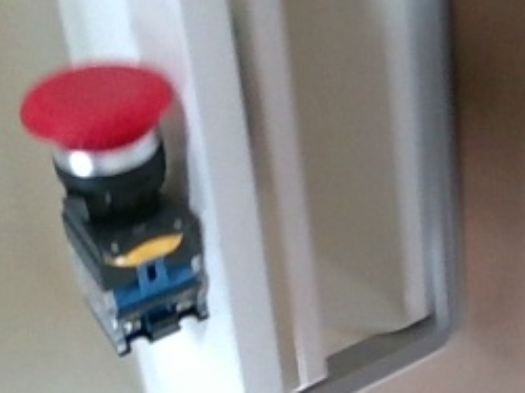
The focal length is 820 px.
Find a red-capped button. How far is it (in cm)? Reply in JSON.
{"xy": [93, 108], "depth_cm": 21.5}
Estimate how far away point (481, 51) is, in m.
0.34
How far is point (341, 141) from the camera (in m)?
0.41
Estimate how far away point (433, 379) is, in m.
0.44
